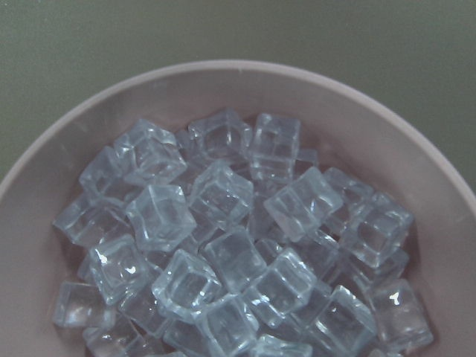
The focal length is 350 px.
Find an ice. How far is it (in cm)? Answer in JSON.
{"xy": [159, 215], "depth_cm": 15.6}
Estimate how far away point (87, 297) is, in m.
0.160
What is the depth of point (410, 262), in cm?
16.0
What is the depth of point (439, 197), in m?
0.127
